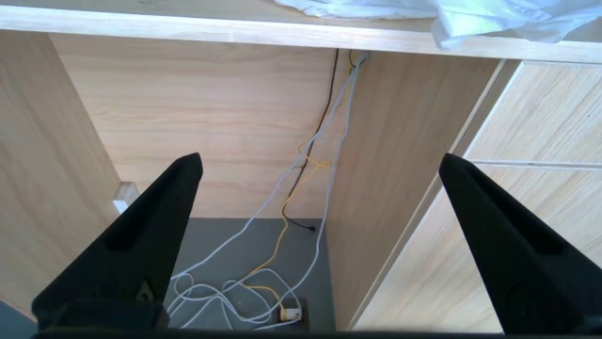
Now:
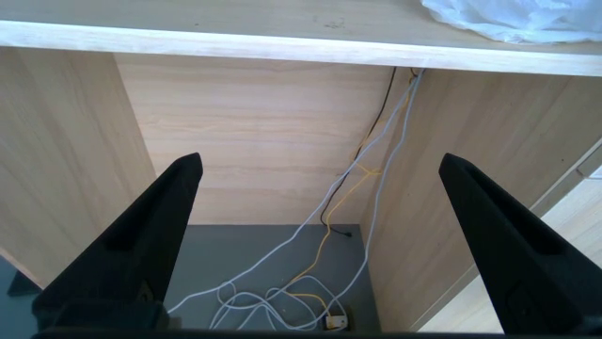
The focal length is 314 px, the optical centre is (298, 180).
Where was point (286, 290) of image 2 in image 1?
[243, 282]
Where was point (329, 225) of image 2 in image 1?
[293, 219]
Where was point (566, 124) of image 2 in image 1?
[446, 107]
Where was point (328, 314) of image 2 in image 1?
[281, 307]
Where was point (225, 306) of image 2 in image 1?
[180, 297]
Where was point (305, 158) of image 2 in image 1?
[259, 151]
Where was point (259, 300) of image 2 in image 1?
[214, 292]
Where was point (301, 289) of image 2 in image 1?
[258, 282]
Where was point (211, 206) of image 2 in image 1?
hidden
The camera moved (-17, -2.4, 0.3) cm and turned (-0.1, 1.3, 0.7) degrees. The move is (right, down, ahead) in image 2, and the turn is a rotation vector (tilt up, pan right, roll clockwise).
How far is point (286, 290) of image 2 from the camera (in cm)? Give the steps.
Match in image 1: (243, 282)
Lens distortion: small
Without the rotation = (243, 282) rotated by (0.1, -1.3, -0.7) degrees = (237, 283)
Shift in x = 237 − 286 = -49 px
Pixels from centre = 237 − 298 = -61 px
Depth = (focal length × move right − pixels from centre × move ahead) ÷ shift = (314 × (-17) − (-61) × 0.3) ÷ (-49) = (-5338 − (-18.3)) ÷ (-49) = -5319.7 ÷ (-49) = 108.6 cm
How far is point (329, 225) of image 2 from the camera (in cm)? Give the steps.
Match in image 1: (293, 219)
Lens distortion: small
Without the rotation = (293, 219) rotated by (0.1, -1.3, -0.7) degrees = (286, 219)
Shift in x = 286 − 329 = -43 px
Pixels from centre = 286 − 298 = -12 px
Depth = (focal length × move right − pixels from centre × move ahead) ÷ shift = (314 × (-17) − (-12) × 0.3) ÷ (-43) = (-5338 − (-3.6)) ÷ (-43) = -5334.4 ÷ (-43) = 124.1 cm
